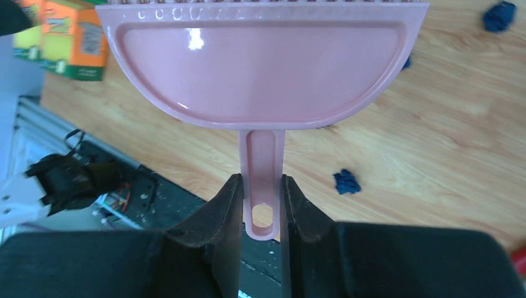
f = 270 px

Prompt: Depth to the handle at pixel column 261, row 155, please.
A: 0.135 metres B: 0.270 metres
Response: A

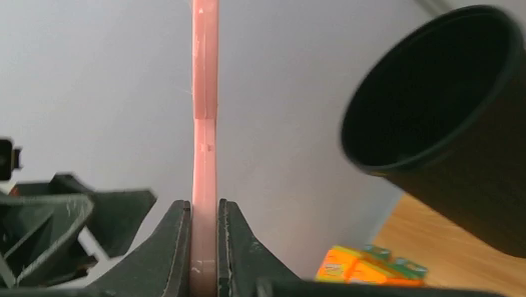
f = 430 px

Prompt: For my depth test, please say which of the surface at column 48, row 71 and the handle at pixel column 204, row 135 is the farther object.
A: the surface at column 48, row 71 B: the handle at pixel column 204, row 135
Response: A

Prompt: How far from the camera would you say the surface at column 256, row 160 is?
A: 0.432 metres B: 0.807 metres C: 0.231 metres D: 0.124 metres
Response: B

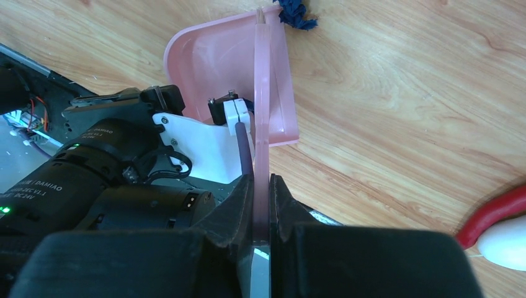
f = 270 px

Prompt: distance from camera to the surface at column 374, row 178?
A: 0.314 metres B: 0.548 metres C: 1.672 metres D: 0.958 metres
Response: A

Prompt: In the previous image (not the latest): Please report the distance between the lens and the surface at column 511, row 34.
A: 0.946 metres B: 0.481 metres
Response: B

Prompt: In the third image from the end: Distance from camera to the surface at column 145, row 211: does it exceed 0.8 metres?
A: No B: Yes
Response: A

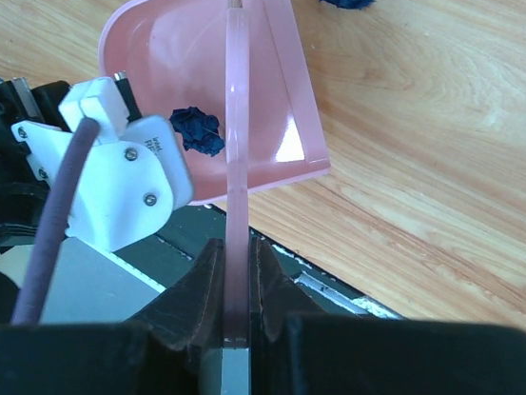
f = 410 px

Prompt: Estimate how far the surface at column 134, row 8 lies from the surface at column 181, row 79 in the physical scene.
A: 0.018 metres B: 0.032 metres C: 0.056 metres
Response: C

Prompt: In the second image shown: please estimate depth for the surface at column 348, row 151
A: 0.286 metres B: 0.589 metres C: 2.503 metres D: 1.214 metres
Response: B

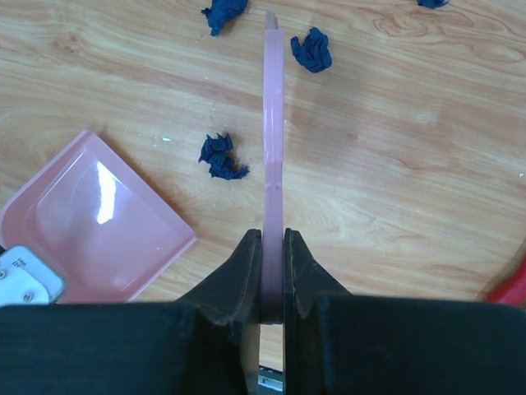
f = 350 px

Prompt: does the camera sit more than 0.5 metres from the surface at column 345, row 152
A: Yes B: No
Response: B

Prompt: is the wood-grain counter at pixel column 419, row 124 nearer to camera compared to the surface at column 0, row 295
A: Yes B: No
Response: B

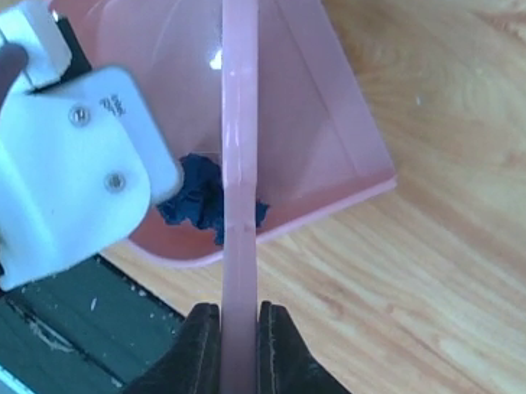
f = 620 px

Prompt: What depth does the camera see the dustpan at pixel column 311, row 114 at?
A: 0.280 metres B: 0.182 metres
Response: A

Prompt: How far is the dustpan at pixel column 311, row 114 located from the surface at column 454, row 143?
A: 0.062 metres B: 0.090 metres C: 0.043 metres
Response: A

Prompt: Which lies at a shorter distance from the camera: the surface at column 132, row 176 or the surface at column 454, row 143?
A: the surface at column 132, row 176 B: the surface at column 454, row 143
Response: A

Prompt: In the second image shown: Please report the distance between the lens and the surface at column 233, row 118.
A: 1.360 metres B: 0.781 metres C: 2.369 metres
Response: B

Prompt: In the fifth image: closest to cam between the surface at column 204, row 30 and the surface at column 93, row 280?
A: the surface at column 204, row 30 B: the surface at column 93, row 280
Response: A

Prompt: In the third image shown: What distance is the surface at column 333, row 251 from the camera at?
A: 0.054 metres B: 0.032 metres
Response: B

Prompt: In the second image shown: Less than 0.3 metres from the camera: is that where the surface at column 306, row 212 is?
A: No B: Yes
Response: A

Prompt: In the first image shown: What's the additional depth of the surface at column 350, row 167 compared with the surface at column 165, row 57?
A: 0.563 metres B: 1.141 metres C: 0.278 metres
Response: C

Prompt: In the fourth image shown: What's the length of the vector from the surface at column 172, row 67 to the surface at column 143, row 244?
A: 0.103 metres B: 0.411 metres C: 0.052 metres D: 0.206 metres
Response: D

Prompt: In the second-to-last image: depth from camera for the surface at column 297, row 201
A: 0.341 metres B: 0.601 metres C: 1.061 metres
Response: A

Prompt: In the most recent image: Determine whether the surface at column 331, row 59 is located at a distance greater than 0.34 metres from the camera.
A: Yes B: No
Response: B

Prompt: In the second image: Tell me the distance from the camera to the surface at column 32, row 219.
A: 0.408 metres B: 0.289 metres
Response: B

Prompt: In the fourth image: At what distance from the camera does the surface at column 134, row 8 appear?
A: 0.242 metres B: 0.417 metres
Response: A

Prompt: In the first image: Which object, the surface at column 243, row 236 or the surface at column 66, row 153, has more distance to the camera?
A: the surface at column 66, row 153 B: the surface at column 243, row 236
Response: A

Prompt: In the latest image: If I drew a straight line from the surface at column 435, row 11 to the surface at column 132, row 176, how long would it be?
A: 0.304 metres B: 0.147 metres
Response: B

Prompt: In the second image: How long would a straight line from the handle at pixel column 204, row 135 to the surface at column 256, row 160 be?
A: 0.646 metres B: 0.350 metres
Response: A

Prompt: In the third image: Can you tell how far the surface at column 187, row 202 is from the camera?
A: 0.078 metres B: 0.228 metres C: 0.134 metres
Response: C

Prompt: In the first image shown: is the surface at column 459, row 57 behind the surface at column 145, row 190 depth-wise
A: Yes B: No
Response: B

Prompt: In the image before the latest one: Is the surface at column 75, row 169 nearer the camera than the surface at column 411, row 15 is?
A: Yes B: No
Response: B

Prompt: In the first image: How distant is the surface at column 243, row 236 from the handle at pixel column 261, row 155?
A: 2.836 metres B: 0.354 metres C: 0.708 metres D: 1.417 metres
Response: B

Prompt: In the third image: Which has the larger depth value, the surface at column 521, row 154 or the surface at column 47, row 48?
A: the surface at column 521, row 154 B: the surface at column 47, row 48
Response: B

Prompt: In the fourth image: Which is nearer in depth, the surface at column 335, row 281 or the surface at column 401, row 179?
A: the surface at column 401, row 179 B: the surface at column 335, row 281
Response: A

